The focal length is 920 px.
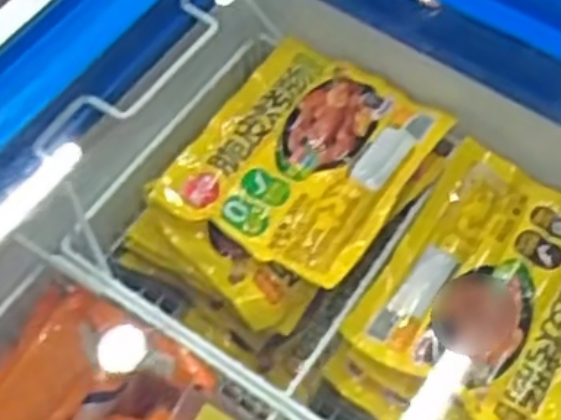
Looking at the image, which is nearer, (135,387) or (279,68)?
(135,387)

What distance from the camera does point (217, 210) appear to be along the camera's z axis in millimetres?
739

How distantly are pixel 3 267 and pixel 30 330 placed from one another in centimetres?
9.0

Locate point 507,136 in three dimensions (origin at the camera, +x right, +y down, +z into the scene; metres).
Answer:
(0.199, -0.064, 0.793)

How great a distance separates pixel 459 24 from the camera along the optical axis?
0.676 meters

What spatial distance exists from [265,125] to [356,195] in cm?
10.6

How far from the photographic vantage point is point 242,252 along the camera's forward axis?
74.7 cm

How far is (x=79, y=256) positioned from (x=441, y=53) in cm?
33.5

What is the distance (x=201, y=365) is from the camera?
70.5 cm

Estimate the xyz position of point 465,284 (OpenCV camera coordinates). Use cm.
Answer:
(14.6, 5.9, 72.7)

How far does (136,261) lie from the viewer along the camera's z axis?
0.838 meters

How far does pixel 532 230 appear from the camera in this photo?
2.451 feet

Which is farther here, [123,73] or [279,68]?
[279,68]

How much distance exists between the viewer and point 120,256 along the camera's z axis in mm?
851

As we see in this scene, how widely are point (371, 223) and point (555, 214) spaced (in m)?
0.161

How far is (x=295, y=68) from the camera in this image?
805mm

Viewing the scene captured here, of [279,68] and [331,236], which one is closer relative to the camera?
[331,236]

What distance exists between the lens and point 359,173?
0.747 metres

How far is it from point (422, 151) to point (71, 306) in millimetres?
315

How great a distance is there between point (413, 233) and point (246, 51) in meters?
0.242

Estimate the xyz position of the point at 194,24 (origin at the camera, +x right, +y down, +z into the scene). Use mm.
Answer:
(-71, -153, 753)
